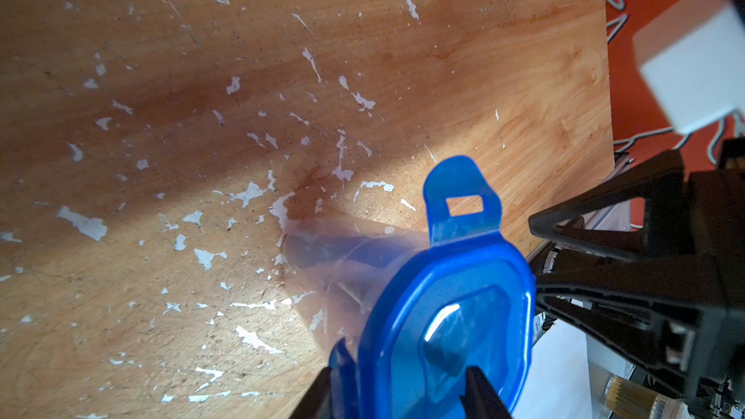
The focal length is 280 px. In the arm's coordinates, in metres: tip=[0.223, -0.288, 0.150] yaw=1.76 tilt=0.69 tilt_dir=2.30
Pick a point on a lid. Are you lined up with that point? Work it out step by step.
Lid: pixel (454, 308)
Where the gripper would land if it went straight down: (402, 381)
Gap right in the picture: about 0.016 m
Gap up in the picture: about 0.023 m
Picture right, in the arm's axes = (cos(yaw), sin(yaw)) = (cos(1.76), sin(1.76)) = (-0.188, 0.982)
Picture up, in the arm's axes = (-sin(yaw), cos(yaw)) = (-0.982, -0.188)
Move = gap right * picture right + gap up * picture up = 0.016 * (-0.188, 0.982) + 0.023 * (-0.982, -0.188) = (-0.026, 0.011) m
New position = tip + move = (0.223, -0.288) + (-0.026, 0.011) = (0.197, -0.277) m
Distance to move = sqrt((-0.026)^2 + 0.011^2) = 0.028 m
Lined up (within 0.02 m)? 0.028 >= 0.02, so no
